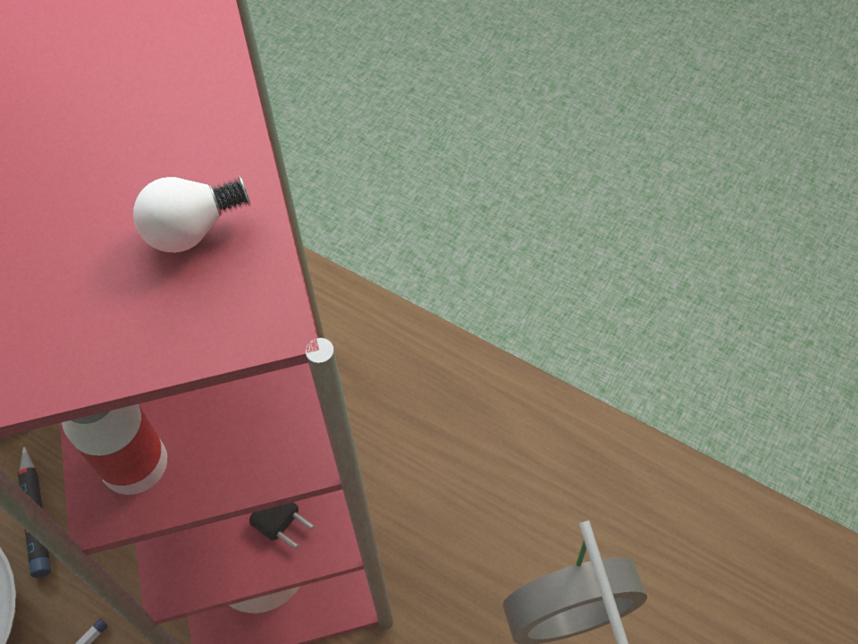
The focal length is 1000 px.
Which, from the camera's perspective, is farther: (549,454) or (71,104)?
(549,454)

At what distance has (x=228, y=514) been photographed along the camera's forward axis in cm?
62.0

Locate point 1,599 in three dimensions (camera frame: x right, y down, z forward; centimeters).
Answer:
(-39.6, 25.7, 92.4)

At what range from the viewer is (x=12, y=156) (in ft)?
1.80

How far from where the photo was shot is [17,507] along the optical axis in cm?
52.5

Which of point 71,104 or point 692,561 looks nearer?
point 71,104

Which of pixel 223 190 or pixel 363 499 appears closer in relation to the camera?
pixel 223 190

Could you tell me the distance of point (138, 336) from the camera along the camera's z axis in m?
0.49

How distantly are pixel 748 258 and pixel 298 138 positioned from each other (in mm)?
961

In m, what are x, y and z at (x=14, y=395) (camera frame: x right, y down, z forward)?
(-0.197, 0.035, 0.474)

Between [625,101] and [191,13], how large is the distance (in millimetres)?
1686

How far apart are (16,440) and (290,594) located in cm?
34.1

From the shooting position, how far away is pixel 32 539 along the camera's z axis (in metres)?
0.95

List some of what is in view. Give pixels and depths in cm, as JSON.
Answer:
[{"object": "bulb", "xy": [183, 210], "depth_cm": 48.7}, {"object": "plug", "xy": [278, 521], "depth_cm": 76.9}]

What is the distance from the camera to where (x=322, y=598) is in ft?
3.04

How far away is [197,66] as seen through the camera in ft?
1.91

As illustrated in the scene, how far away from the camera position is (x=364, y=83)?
2212 mm

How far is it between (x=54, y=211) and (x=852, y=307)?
1.68 m
